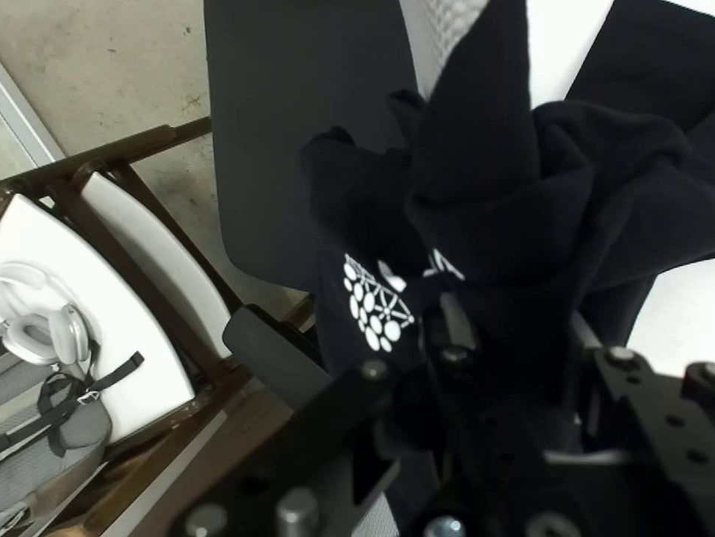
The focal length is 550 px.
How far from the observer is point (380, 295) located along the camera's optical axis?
0.589 feet

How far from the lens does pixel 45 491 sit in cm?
85.6

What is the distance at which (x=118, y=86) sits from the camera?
1.32 m

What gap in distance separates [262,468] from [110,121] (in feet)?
4.73

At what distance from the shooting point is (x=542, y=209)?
145mm

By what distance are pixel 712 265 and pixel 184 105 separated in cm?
114.5

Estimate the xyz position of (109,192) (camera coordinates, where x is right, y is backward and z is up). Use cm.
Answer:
(-38.5, -88.9, 11.9)

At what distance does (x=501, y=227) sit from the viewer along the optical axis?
0.15 meters

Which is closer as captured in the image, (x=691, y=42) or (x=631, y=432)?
(x=631, y=432)

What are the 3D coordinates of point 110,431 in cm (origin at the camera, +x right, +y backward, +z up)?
(-39.8, -92.3, -26.4)

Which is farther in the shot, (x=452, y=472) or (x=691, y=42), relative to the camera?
(x=691, y=42)

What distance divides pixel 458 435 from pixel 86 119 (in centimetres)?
150.2

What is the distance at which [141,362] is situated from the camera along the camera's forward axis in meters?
0.87

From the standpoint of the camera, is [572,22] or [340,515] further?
[572,22]

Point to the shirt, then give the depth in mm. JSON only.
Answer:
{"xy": [491, 195], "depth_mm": 154}

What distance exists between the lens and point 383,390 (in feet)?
0.37

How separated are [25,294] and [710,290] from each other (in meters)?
0.91

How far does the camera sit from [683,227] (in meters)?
0.18
